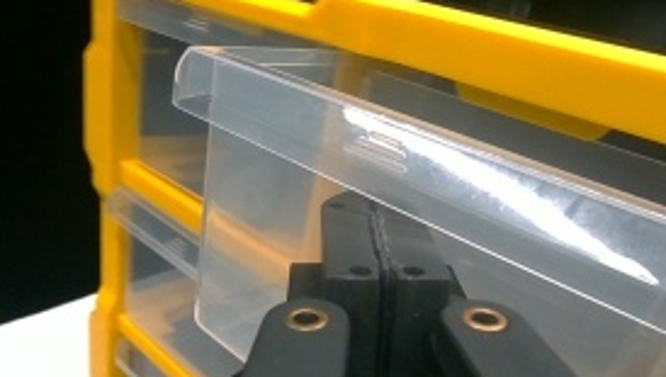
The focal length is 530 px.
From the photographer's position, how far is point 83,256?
106.6 centimetres

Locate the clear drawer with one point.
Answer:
(489,203)

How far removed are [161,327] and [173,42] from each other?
0.147m

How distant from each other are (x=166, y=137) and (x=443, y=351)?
206 mm

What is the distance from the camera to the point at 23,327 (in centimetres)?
43.8

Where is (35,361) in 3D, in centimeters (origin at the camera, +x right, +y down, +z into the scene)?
(-23.7, 13.8, 40.6)

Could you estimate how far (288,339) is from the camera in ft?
0.226

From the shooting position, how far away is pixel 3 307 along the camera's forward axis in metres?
0.970

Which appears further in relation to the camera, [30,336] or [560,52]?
[30,336]

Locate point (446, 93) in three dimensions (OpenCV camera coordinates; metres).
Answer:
(0.037, -0.031, 0.176)

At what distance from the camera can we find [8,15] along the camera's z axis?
818mm

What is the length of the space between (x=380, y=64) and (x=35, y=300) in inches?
42.02

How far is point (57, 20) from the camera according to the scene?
873 mm

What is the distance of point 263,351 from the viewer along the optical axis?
0.066 metres

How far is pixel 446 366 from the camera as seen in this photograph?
0.072m

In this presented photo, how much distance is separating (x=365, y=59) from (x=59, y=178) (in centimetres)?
94.6

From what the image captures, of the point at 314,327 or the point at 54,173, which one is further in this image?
the point at 54,173

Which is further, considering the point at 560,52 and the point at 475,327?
the point at 560,52
